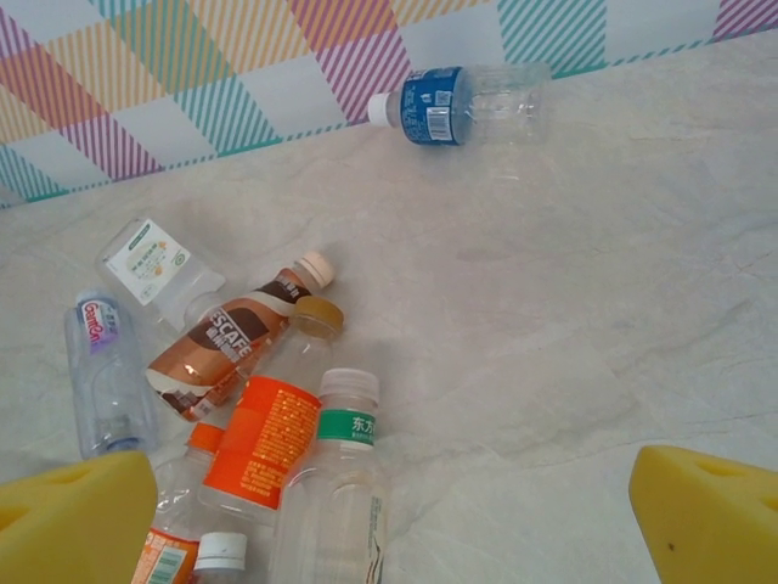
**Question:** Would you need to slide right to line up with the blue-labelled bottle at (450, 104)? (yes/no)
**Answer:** yes

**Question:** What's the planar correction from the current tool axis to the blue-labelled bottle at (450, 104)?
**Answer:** 5 centimeters to the right, 4 centimeters up

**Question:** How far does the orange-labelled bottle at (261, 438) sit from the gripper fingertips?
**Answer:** roughly 23 centimeters

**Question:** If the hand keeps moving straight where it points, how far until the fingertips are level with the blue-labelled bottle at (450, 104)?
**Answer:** roughly 36 centimeters

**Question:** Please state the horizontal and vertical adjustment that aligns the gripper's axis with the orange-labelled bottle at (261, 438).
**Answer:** 8 centimeters to the left, 14 centimeters down

